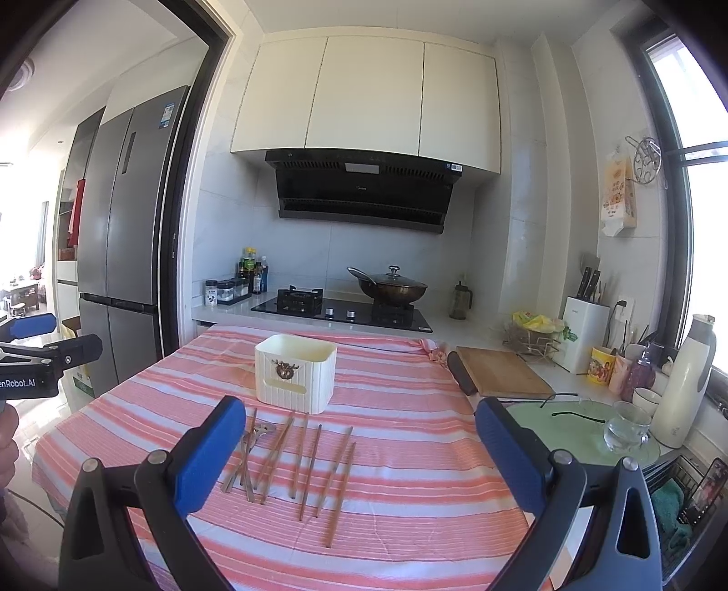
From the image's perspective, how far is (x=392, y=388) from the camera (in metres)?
0.708

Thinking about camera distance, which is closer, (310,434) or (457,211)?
(310,434)

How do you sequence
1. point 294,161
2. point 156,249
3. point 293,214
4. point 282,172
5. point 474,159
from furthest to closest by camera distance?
point 293,214, point 282,172, point 294,161, point 474,159, point 156,249

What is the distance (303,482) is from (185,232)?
3.232 ft

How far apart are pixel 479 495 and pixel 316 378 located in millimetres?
372

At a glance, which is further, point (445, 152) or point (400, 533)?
point (445, 152)

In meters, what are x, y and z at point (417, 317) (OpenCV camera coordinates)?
(0.270, 0.014, 1.289)

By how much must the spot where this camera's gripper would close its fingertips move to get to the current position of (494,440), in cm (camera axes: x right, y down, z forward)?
(5.0, 1.1, -4.0)

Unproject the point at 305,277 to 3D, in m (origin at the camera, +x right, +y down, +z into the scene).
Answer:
(-0.304, -0.207, 1.559)

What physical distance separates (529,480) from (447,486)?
0.396 meters

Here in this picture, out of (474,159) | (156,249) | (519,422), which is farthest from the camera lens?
(474,159)

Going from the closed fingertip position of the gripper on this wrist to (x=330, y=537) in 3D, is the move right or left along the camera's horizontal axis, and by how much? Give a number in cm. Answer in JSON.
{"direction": "left", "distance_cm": 3.8}

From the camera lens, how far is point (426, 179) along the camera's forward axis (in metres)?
1.187

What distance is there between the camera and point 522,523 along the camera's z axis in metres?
0.269

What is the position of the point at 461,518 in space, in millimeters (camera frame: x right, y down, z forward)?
(147, 294, 303)

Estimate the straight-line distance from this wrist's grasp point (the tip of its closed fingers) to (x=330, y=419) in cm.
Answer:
45.5

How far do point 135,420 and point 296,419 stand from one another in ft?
1.129

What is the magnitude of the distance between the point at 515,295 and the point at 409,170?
70.5 centimetres

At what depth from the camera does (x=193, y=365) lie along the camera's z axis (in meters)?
0.671

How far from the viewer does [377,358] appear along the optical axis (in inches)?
35.70

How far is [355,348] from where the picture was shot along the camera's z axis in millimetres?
953

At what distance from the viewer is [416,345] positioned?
3.145 feet

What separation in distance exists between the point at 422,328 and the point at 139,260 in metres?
1.268

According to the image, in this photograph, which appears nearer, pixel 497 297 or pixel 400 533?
pixel 400 533

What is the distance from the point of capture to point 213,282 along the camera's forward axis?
1069 mm

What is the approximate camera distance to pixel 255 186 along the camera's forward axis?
1.425 m

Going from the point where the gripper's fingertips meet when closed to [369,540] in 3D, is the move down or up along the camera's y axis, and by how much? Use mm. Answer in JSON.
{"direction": "down", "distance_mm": 251}
